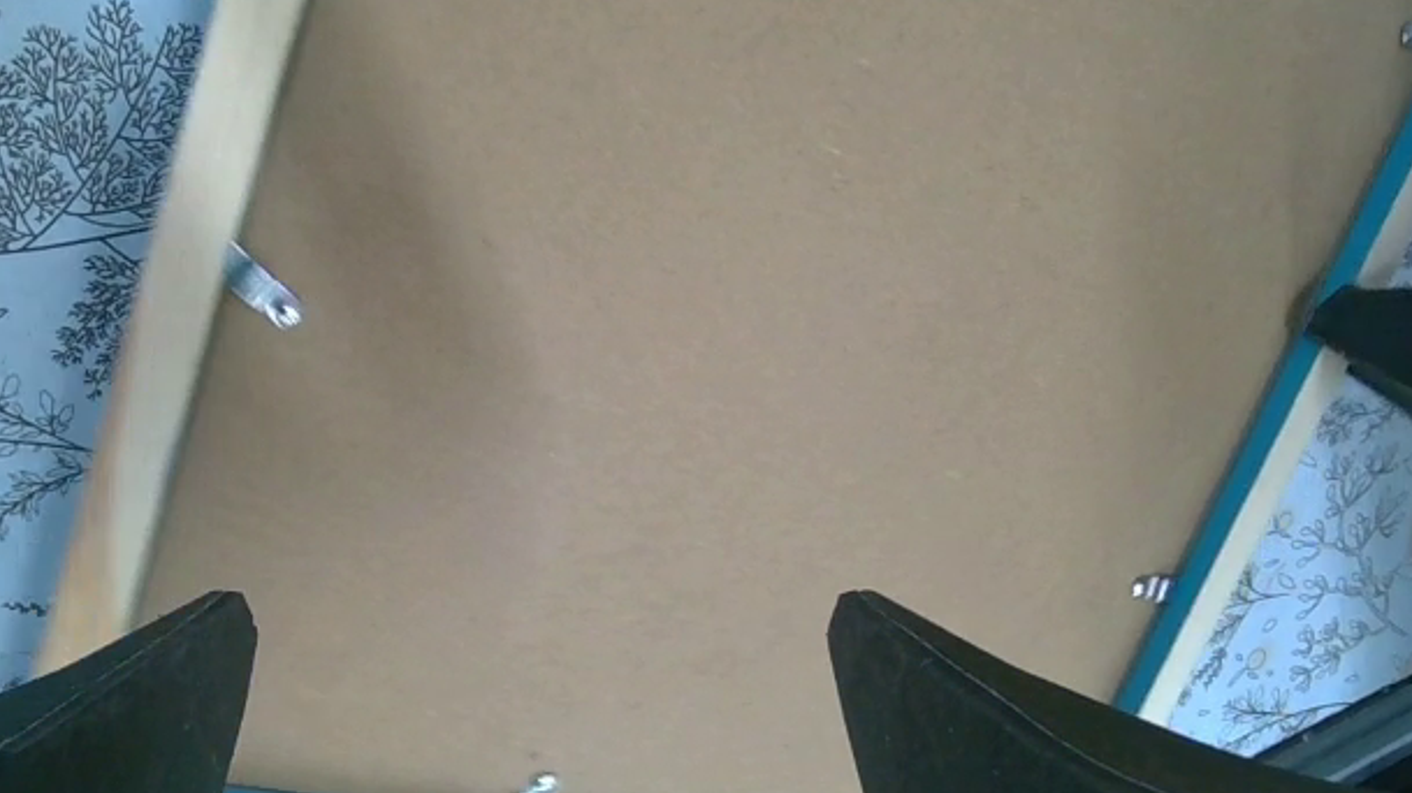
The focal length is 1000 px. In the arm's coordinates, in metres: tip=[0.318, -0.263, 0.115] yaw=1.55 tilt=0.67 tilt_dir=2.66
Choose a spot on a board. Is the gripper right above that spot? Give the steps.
Board: at (736, 304)
Where the gripper would land: (413, 444)
Offset right in the picture: about 0.083 m
Offset up in the picture: about 0.031 m
Picture right, in the arm's axes = (cos(yaw), sin(yaw)) = (cos(1.55), sin(1.55)) = (0.021, 1.000)
Picture up, in the arm's axes = (-sin(yaw), cos(yaw)) = (-1.000, 0.021)
Move = offset right * picture right + offset up * picture up = 0.083 * (0.021, 1.000) + 0.031 * (-1.000, 0.021) = (-0.029, 0.084) m
New position = tip + move = (0.318, -0.263) + (-0.029, 0.084) = (0.289, -0.179) m
Distance to move = sqrt((-0.029)^2 + 0.084^2) = 0.089 m
Lined up (within 0.02 m)? 0.089 >= 0.02, so no
